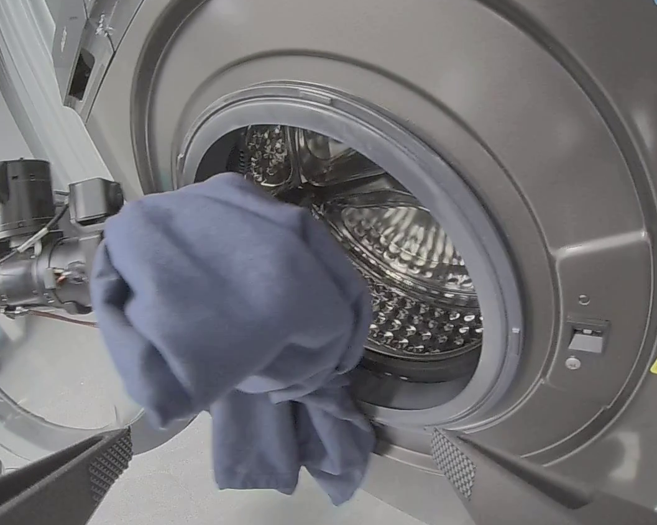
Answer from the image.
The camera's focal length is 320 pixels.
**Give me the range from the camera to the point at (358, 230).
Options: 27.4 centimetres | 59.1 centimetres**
59.1 centimetres

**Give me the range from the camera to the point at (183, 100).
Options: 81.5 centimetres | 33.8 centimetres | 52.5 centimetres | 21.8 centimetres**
21.8 centimetres

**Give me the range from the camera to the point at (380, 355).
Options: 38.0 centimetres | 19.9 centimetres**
38.0 centimetres

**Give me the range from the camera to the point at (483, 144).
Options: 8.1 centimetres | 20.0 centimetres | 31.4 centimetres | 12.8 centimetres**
12.8 centimetres

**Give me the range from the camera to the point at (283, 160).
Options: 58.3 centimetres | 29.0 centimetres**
58.3 centimetres

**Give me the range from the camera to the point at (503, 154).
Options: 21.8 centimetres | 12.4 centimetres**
12.4 centimetres

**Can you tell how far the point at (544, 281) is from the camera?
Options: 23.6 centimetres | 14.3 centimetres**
14.3 centimetres

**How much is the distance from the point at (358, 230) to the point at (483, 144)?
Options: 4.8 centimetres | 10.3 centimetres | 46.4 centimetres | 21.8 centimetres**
46.4 centimetres

